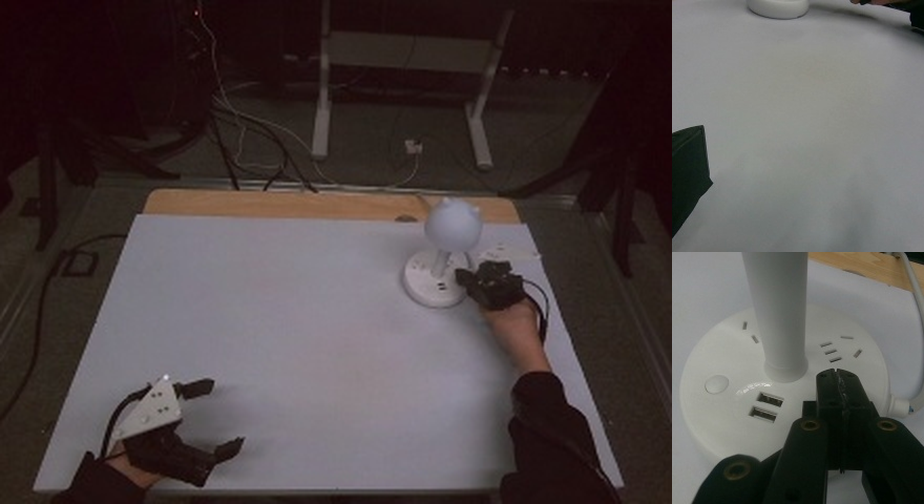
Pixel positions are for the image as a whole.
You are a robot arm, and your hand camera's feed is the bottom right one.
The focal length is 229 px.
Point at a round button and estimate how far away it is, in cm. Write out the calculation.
Pixel: (716, 383)
Opposite edges: (706, 389), (727, 378)
Span in pixels = sqrt((727 - 706)^2 + (389 - 378)^2) = 24 px
Physical span: about 1.2 cm
Depth = focal length * physical span / span in pixels = 229 * 1.2 / 24 = 11.5 cm
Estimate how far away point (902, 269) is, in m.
0.28
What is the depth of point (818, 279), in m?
0.23
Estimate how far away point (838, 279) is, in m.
0.23
